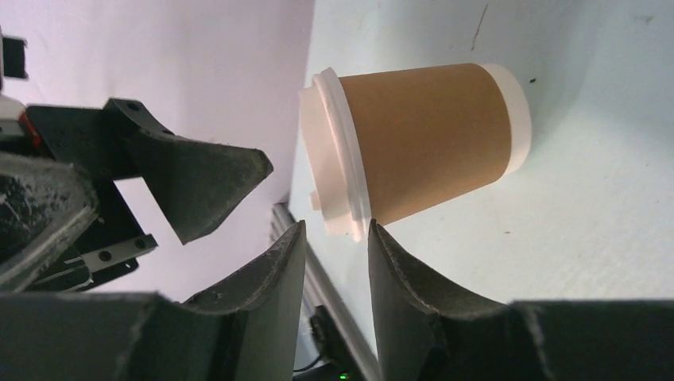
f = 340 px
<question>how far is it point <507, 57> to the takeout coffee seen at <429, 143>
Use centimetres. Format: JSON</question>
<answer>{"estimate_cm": 8.8}</answer>
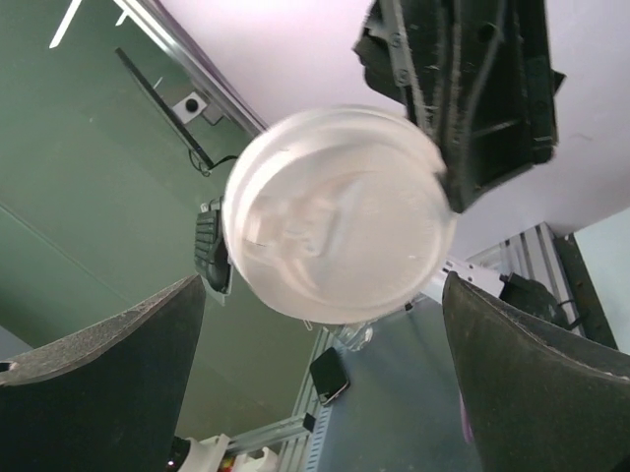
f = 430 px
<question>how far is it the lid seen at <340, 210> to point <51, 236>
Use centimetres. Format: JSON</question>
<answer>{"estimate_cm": 150.4}</answer>
